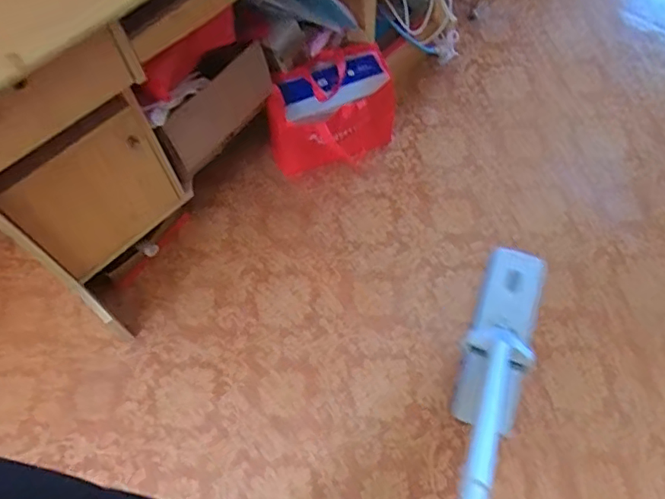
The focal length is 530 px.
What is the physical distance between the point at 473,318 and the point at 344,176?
18.83 inches

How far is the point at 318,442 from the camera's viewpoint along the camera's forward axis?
1122mm

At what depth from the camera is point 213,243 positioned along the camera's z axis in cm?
134.1

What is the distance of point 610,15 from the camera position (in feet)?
5.29

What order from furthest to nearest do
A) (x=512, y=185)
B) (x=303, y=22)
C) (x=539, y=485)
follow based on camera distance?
(x=512, y=185)
(x=303, y=22)
(x=539, y=485)

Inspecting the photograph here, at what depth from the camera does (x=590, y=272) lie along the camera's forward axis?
49.15 inches

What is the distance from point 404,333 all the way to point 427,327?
0.06 meters

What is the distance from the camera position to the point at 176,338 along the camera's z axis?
123.0 cm

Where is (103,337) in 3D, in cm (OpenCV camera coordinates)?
(-53.9, 20.7, 125.9)

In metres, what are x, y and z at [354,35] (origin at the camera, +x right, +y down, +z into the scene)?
(0.052, -0.512, 1.277)

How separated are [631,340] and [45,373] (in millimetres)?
1311

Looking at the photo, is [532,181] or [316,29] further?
[532,181]

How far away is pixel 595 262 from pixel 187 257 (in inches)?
38.60

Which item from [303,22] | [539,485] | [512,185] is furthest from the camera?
[512,185]

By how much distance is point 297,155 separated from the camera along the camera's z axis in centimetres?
133.6

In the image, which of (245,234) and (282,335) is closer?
(282,335)

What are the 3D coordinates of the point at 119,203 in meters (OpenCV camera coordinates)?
(-0.435, -0.094, 1.087)

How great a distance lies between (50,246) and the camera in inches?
42.27

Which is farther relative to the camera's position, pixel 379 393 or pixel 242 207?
pixel 242 207

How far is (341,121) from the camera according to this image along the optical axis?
1267 millimetres

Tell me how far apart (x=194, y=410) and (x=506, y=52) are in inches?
50.91

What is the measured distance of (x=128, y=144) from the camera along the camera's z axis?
990 millimetres

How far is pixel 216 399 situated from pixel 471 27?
1277 millimetres
